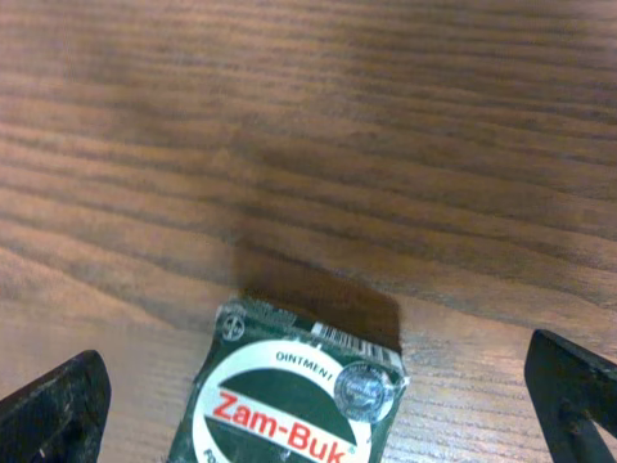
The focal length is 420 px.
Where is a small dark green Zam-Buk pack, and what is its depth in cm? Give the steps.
Pixel: (300, 387)
Endpoints: (198, 376), (384, 441)
Apparent span = √((384 - 198)² + (441 - 376)²) = 197 px
Actual span ≈ 6.1 cm
Distance = focal length · actual span / apparent span = 420 · 6.1 / 197 = 13.0 cm
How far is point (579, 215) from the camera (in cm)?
14.3
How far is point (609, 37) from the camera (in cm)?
14.6
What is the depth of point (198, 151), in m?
0.166
